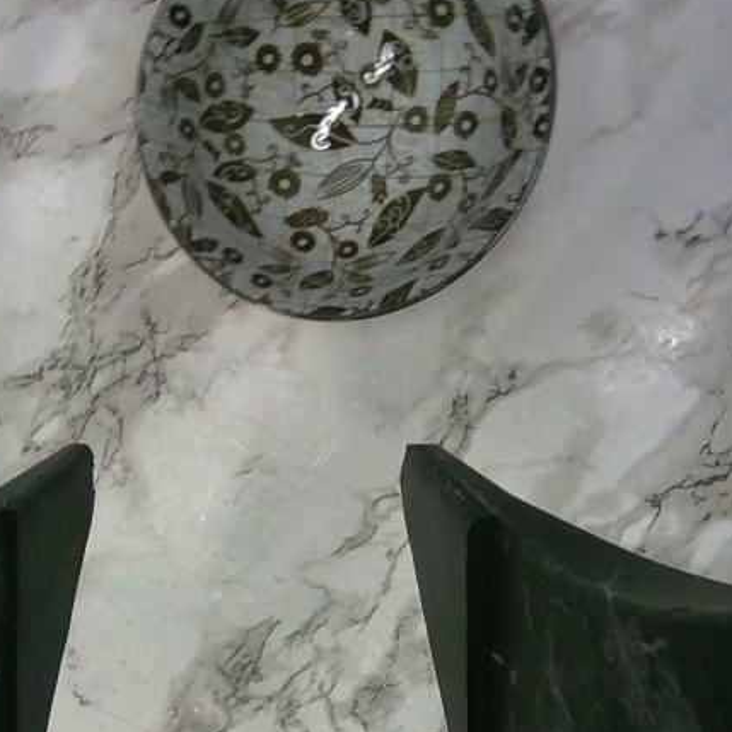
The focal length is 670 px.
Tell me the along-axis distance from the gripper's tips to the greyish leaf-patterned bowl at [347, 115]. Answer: Around 132 millimetres forward.
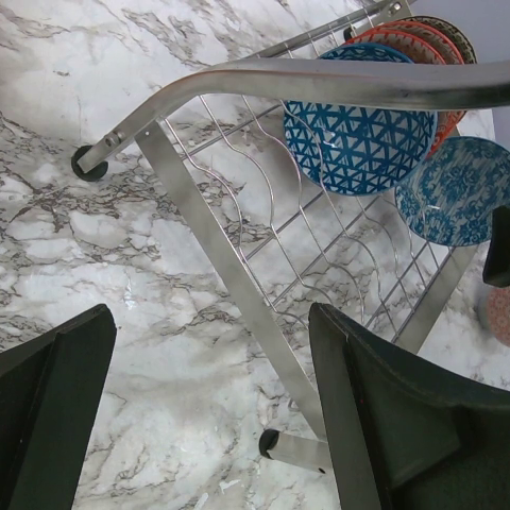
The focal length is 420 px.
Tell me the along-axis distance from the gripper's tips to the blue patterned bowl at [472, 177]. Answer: Around 258 millimetres forward.
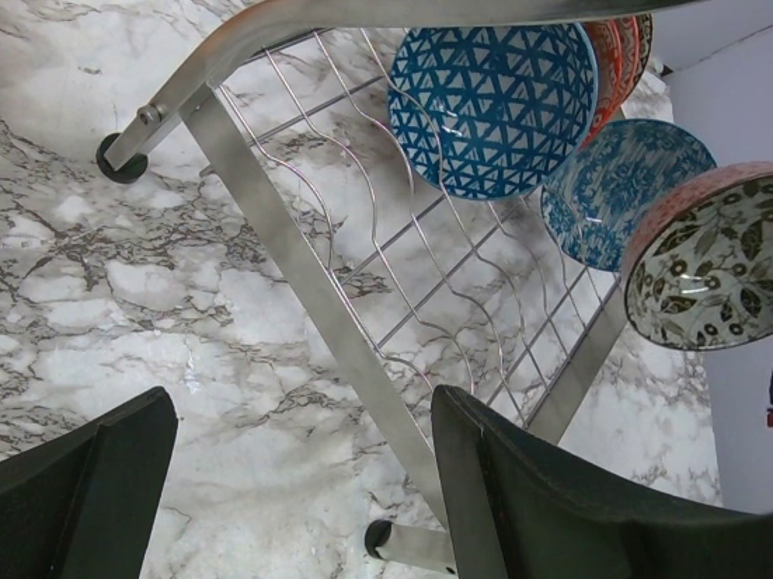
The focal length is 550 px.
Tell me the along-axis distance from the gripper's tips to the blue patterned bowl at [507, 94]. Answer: Around 214 millimetres forward.
